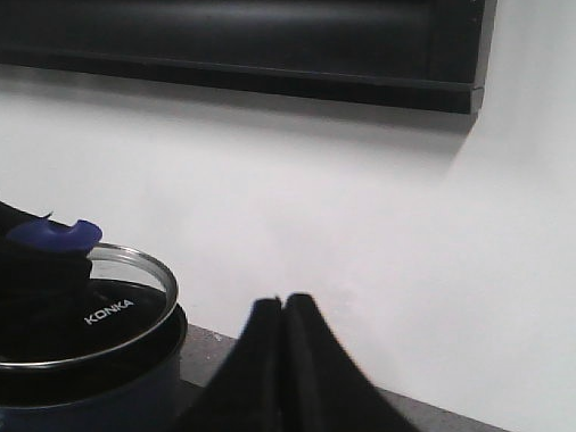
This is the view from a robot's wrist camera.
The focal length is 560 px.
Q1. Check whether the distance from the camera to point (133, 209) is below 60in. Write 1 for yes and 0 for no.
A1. 1

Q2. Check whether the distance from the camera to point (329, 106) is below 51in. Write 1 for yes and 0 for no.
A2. 1

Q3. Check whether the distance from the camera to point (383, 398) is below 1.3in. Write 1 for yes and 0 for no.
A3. 0

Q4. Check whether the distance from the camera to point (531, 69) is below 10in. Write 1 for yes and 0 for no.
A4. 0

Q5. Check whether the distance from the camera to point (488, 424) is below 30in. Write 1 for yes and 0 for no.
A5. 1

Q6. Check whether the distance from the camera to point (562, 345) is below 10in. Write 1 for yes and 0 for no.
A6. 0

